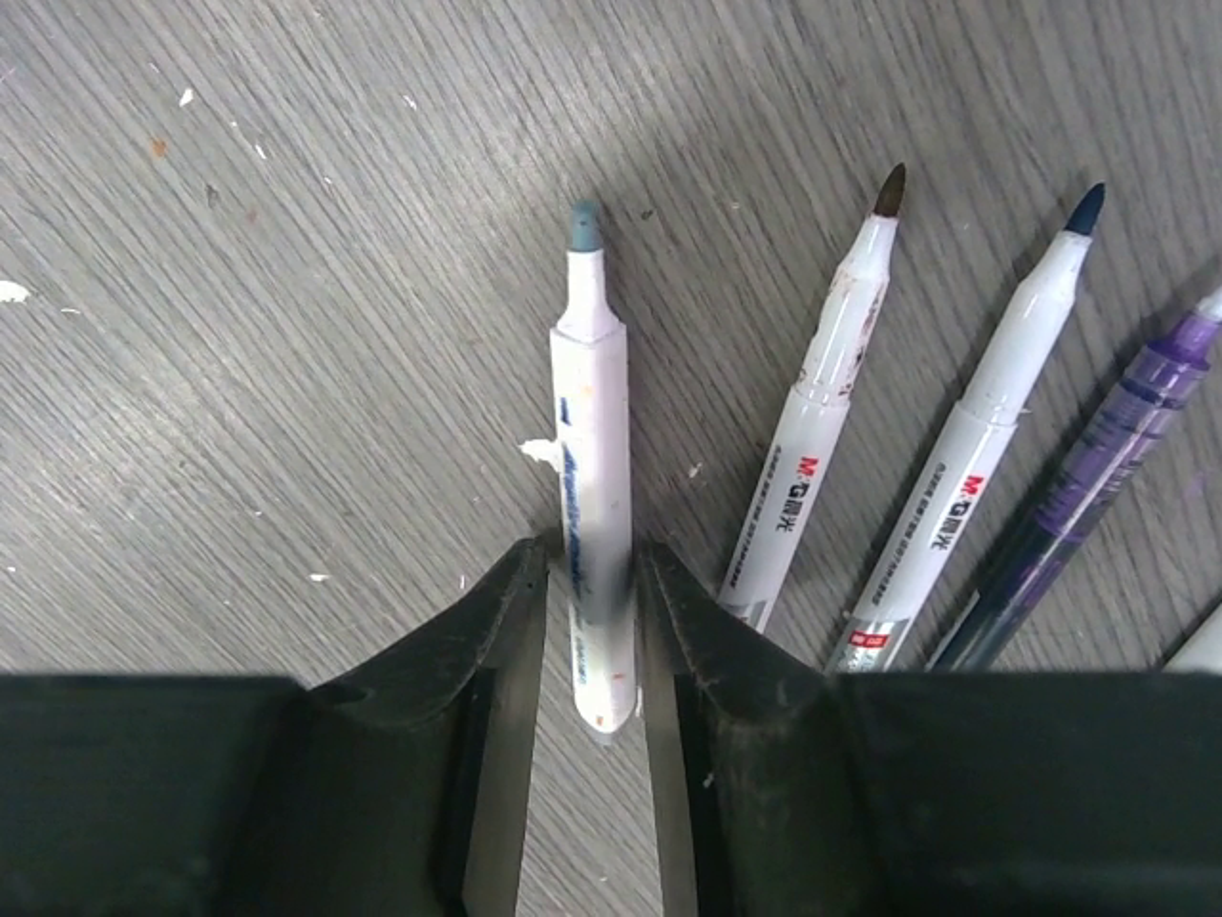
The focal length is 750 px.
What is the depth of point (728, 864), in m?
0.06
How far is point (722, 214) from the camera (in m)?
0.12
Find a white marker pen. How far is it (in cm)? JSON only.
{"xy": [587, 335], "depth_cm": 11.8}
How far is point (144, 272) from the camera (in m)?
0.13
